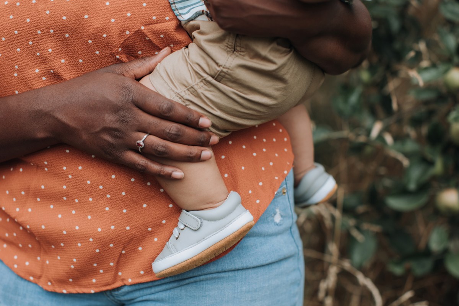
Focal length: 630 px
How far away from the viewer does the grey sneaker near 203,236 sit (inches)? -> Maybe 25.5 in.
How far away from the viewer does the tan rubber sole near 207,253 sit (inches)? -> Maybe 25.4 in.
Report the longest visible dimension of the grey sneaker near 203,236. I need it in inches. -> Around 4.5 in long.
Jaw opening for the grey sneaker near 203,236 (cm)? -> It's about 5.6 cm across.
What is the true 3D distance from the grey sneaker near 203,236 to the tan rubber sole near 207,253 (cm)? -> I'd say 1.8 cm.
